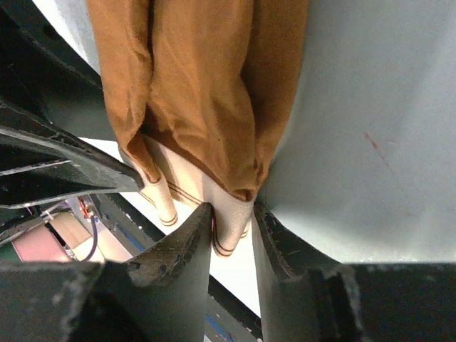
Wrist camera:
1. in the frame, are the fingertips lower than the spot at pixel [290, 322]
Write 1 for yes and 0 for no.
0
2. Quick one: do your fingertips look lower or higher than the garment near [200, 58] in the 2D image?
lower
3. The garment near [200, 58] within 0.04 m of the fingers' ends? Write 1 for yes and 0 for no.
0
